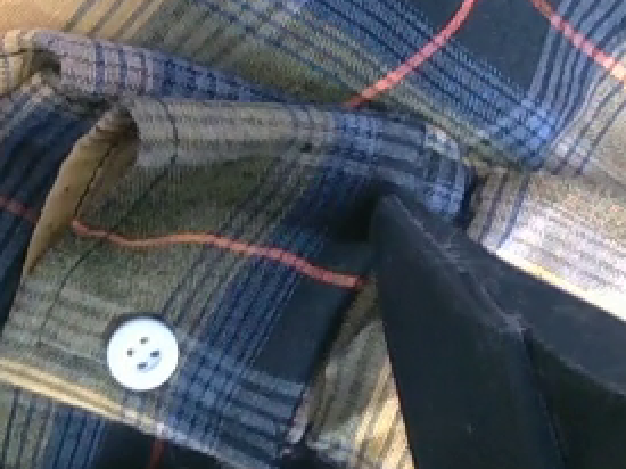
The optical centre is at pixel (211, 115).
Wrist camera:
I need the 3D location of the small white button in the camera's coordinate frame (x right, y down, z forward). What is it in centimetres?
[-1.1, 3.7, 14.0]
